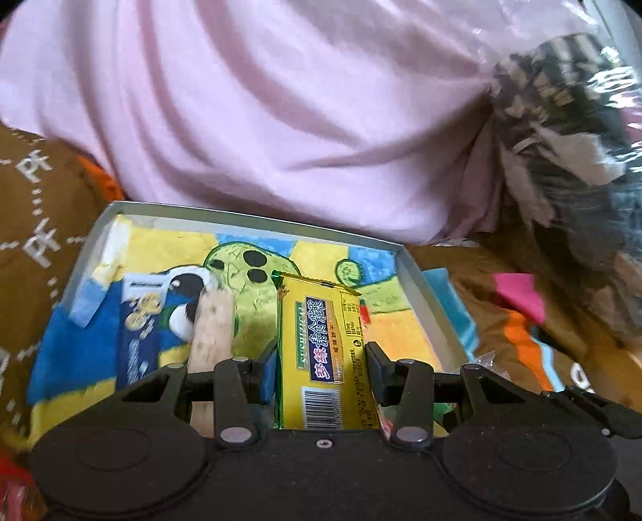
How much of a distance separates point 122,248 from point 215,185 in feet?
0.405

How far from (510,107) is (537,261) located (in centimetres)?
25.6

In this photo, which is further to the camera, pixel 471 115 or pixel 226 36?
pixel 471 115

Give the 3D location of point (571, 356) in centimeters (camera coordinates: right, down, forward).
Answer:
(37.5, 12.2, 32.9)

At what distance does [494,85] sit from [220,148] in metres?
0.361

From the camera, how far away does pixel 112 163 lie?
0.807 feet

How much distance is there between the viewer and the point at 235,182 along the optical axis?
0.307 m

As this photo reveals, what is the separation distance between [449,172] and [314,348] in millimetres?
444

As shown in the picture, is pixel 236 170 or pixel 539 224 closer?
pixel 236 170

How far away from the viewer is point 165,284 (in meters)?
0.235

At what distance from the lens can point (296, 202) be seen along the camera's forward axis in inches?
13.48

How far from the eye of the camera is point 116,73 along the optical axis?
0.659ft

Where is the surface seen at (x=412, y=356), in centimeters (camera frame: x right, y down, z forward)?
(9.0, 8.1, 28.9)

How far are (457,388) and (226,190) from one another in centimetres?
30.0

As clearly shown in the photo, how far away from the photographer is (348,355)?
149 mm

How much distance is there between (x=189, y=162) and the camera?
0.286 m

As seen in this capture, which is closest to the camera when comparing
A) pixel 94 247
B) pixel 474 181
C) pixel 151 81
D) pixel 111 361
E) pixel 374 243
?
pixel 111 361

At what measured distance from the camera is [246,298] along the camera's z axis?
265 mm

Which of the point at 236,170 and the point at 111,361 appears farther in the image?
the point at 236,170

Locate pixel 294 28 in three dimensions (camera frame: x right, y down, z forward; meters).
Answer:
(-0.036, -0.304, 0.273)

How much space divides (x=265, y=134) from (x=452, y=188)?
0.330 m

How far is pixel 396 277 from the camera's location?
0.371m

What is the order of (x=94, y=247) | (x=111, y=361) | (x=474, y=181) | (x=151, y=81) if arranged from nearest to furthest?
(x=111, y=361), (x=94, y=247), (x=151, y=81), (x=474, y=181)
